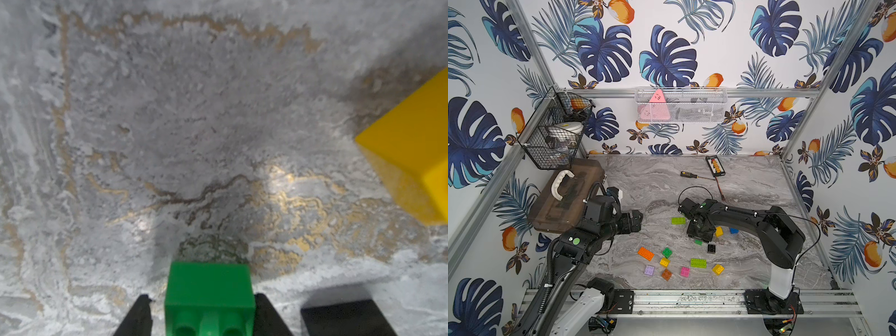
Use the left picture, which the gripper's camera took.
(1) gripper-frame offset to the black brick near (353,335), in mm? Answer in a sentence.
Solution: To land the fingertips on the black brick near (353,335), translate the gripper 59mm to the right, 10mm down and 2mm back.
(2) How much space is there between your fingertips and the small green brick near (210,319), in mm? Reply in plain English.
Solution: Straight-line range from the fingertips to the small green brick near (210,319): 12mm.
